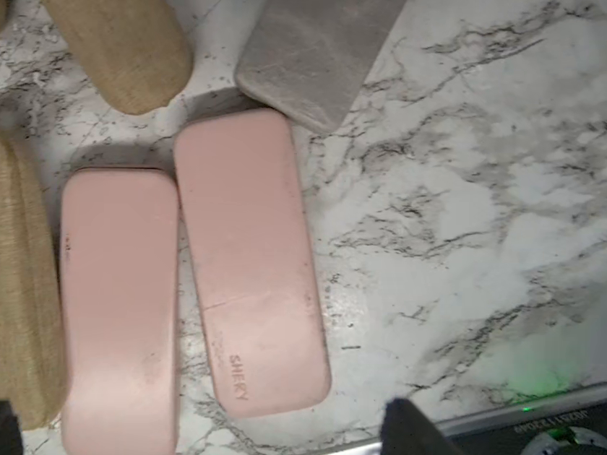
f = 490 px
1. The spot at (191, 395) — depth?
The depth is 0.320 m.
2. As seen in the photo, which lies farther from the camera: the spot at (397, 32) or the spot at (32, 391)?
The spot at (397, 32) is further.
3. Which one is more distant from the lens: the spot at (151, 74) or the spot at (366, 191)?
The spot at (366, 191), by depth.
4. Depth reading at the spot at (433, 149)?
Looks like 0.321 m.
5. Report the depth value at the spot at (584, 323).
About 0.353 m from the camera.
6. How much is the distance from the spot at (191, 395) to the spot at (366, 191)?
That's roughly 0.166 m.
